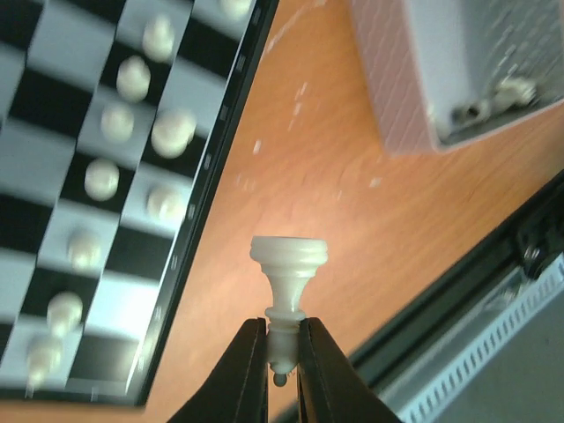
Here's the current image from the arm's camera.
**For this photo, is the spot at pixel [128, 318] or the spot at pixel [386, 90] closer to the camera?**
Should be the spot at pixel [128, 318].

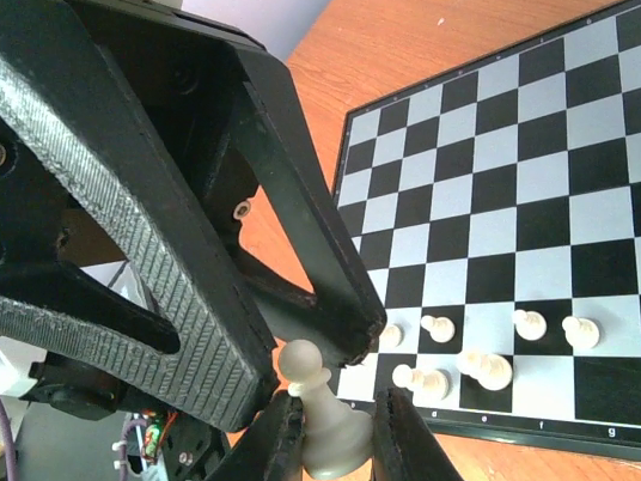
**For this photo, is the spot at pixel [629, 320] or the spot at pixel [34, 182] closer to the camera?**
Should be the spot at pixel [34, 182].

